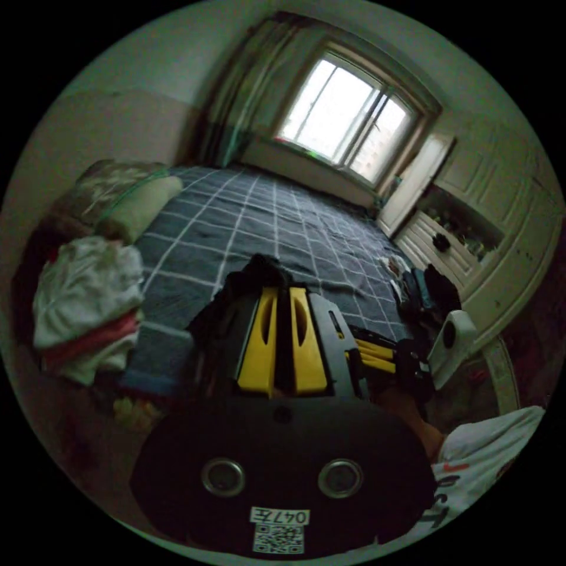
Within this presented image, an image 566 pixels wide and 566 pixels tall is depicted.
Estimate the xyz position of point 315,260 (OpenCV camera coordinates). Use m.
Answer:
(0.142, -0.131, 0.762)

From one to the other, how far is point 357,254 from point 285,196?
29.93 inches

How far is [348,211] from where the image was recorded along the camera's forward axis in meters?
1.897

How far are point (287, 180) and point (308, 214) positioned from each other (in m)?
0.903

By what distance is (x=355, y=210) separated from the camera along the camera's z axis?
6.587 ft

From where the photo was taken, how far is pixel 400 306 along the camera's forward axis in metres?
0.800

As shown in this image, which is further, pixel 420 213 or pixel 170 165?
pixel 420 213

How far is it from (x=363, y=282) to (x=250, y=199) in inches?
32.88

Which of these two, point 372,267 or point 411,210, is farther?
point 411,210

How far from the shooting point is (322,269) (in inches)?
29.05

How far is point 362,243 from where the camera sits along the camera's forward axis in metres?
1.274

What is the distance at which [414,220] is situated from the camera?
56.74 inches

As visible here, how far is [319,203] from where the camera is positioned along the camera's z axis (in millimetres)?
1564

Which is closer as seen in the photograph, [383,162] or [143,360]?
[143,360]

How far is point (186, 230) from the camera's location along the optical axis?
53.8cm

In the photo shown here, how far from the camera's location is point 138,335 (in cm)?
26.1

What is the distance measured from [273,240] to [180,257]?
15.48 inches

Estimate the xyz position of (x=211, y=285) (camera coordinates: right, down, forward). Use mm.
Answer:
(-203, -10, 436)

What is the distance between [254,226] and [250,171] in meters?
1.224

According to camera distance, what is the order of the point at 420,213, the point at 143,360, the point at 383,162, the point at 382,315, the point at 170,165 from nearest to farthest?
1. the point at 143,360
2. the point at 382,315
3. the point at 170,165
4. the point at 420,213
5. the point at 383,162

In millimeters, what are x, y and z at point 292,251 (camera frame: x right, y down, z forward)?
(30, -162, 716)

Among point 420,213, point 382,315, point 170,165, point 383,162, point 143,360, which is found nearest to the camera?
point 143,360

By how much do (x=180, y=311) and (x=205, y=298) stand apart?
74 millimetres
